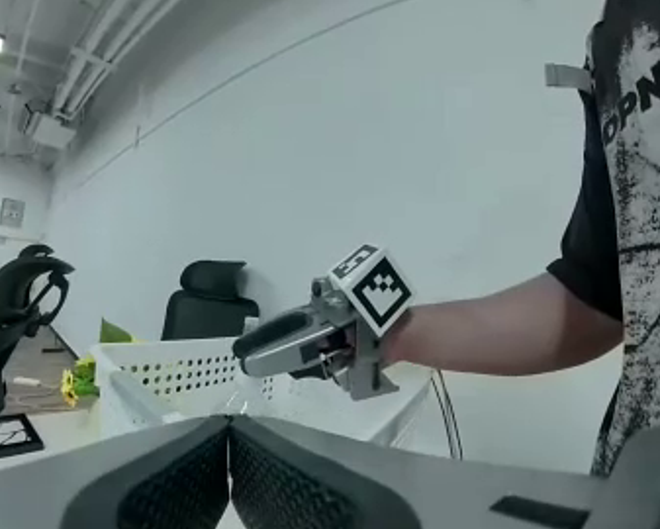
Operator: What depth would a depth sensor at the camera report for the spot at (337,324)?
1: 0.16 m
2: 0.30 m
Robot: 2: 0.30 m
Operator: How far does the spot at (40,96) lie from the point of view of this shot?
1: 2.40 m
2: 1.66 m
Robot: 1: 2.40 m
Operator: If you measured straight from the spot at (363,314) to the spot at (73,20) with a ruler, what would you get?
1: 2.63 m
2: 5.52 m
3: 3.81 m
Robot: 3: 3.81 m
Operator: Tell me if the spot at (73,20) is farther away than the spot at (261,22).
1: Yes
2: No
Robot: 1: Yes
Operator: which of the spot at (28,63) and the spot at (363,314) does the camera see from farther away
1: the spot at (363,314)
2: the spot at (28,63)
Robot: 2: the spot at (28,63)
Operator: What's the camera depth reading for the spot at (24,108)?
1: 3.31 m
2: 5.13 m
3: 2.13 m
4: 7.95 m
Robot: 3: 2.13 m
